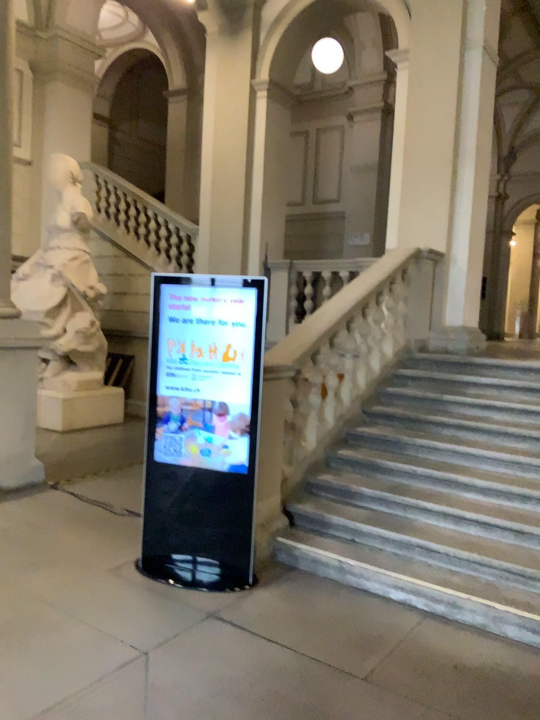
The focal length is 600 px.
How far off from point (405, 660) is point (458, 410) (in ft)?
8.00

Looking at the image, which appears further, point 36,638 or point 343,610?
point 343,610

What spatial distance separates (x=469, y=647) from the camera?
3.00m

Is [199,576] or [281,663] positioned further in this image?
[199,576]

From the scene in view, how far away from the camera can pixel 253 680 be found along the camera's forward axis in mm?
2633

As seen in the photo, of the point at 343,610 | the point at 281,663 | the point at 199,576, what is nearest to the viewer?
the point at 281,663

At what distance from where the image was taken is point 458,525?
3.76 metres

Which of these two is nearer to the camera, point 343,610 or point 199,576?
point 343,610

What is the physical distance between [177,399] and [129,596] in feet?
3.75

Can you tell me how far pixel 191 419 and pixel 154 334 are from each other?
22.2 inches

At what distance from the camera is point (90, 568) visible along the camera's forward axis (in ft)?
12.0

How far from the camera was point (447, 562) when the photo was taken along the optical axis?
3549 millimetres

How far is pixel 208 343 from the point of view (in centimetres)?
361

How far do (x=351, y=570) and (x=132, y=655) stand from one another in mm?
1402

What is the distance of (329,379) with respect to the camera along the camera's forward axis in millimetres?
4777

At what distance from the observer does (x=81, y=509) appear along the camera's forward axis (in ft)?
15.2

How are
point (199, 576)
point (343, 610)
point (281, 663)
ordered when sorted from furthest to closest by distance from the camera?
point (199, 576)
point (343, 610)
point (281, 663)

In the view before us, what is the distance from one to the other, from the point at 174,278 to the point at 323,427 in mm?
1783

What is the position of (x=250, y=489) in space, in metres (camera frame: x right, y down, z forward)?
(-0.13, 0.80, 3.65)

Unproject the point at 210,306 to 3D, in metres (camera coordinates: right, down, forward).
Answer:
(-0.36, -0.31, 3.60)

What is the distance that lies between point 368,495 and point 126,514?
1830 millimetres

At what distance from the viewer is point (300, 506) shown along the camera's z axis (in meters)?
4.28

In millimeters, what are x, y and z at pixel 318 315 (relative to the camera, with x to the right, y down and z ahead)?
(364, -335, 4703)
